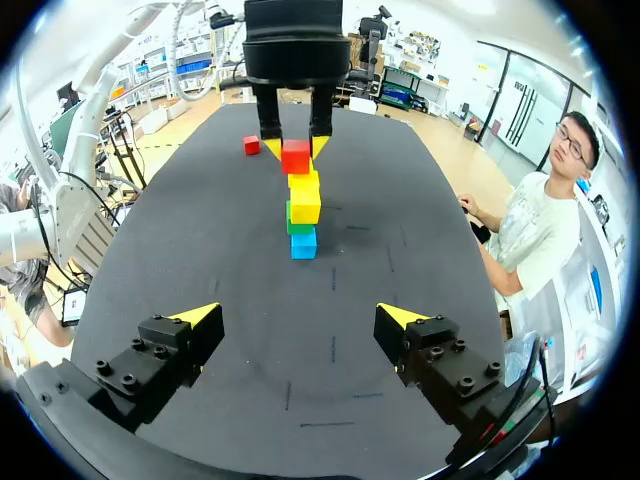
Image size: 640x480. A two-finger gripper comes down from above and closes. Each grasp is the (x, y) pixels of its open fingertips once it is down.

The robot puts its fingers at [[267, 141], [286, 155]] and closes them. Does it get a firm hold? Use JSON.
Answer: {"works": false, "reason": "misses"}

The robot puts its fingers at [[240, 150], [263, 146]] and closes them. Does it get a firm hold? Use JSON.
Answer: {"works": true}

